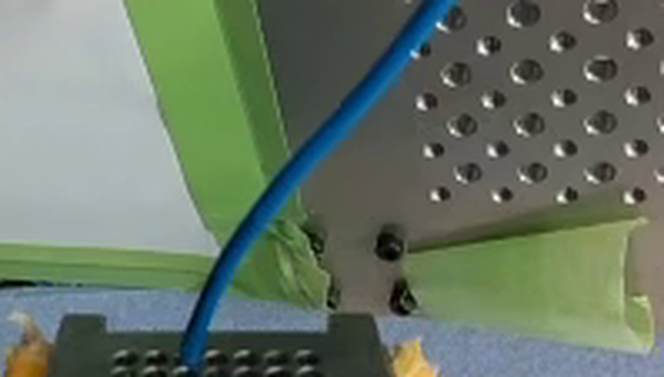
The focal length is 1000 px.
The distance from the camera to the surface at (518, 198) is 35.0 centimeters.
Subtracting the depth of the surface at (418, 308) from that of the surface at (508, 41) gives -8.3 centimeters.
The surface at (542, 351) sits 44.2 centimeters from the camera.
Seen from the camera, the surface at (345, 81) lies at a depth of 32.9 centimeters.
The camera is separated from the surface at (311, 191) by 36.8 centimeters.
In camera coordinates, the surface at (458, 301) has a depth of 38.0 centimeters.
